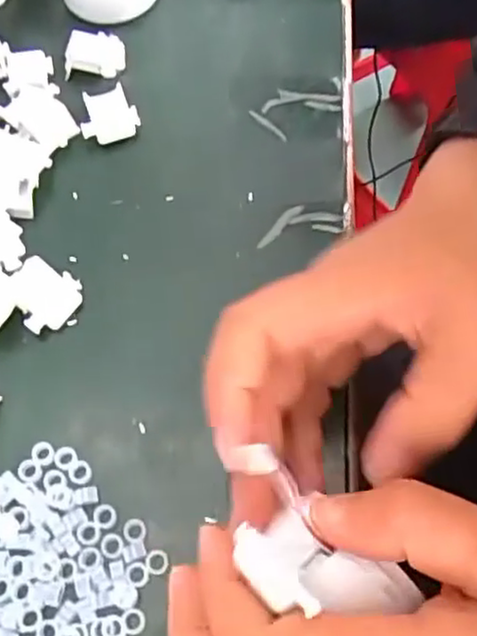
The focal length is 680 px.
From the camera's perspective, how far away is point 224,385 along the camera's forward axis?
20.8cm

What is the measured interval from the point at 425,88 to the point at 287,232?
0.588 metres

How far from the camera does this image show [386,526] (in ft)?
0.631

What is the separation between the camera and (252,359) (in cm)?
21.0

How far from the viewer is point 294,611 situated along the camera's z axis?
0.601ft

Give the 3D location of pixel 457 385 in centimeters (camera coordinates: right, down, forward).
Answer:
(7.0, 2.2, 22.3)

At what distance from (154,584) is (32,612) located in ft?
0.149

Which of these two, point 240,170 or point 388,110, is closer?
point 240,170

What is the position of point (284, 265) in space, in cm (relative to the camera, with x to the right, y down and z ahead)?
(2.2, -2.5, 32.2)

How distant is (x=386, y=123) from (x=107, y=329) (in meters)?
1.210

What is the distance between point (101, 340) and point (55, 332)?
2.1cm

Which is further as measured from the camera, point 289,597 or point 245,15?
point 245,15

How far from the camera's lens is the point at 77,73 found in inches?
14.33

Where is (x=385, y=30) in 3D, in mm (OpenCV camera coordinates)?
(164, -324, 759)

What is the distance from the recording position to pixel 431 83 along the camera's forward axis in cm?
81.3

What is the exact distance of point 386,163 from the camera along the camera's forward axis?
137.8 centimetres

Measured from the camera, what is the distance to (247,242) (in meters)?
0.326

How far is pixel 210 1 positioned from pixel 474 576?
342 millimetres

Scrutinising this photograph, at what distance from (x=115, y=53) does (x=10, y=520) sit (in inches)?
9.80

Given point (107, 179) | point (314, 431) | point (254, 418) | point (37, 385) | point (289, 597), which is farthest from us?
point (107, 179)

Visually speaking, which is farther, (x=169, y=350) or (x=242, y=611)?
(x=169, y=350)

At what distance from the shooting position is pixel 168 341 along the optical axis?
306 mm

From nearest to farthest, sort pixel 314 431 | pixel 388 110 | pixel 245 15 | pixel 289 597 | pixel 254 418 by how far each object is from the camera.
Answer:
1. pixel 289 597
2. pixel 254 418
3. pixel 314 431
4. pixel 245 15
5. pixel 388 110
